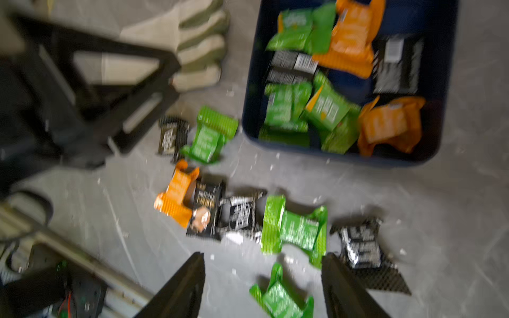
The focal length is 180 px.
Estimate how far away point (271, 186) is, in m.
0.24
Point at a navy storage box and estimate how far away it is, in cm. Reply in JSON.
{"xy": [426, 18], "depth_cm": 19.6}
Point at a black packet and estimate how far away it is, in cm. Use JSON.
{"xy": [175, 127], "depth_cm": 27.5}
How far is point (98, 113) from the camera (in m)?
0.10
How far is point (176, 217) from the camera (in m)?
0.27
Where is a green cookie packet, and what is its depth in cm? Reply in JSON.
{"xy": [216, 130], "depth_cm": 26.2}
